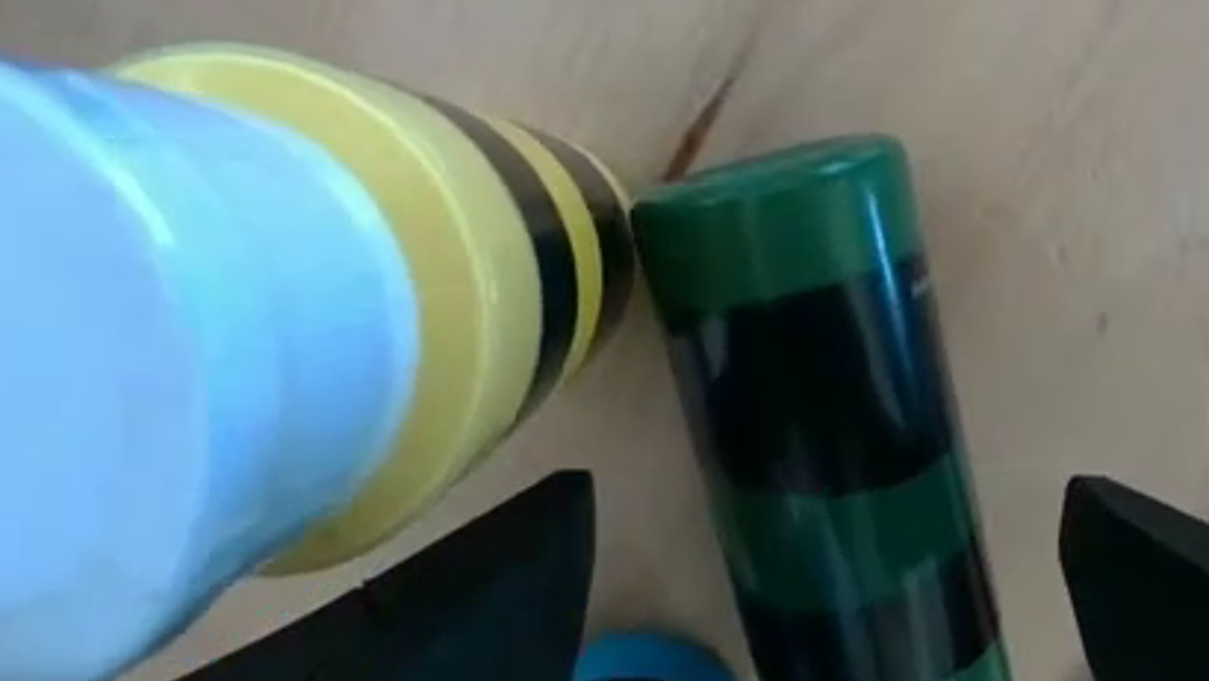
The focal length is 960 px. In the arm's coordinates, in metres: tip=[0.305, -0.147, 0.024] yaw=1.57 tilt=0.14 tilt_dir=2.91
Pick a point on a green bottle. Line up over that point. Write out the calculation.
Green bottle: pixel (835, 470)
Spot straight below the gripper: (825, 515)
Gap right in the picture ≈ 0.001 m
Gap up in the picture ≈ 0.006 m
Picture right, in the arm's axes = (cos(yaw), sin(yaw)) = (cos(1.57), sin(1.57)) = (0.001, 1.000)
Picture up, in the arm's axes = (-sin(yaw), cos(yaw)) = (-1.000, 0.001)
Move = gap right × picture right + gap up × picture up = 0.001 × (0.001, 1.000) + 0.006 × (-1.000, 0.001) = (-0.006, 0.001) m
New position = tip + move = (0.305, -0.147) + (-0.006, 0.001) = (0.299, -0.146) m
Distance to move = √((-0.006)² + 0.001²) = 0.006 m
Lined up before moving (within 0.02 m)? 0.006 < 0.02, so yes
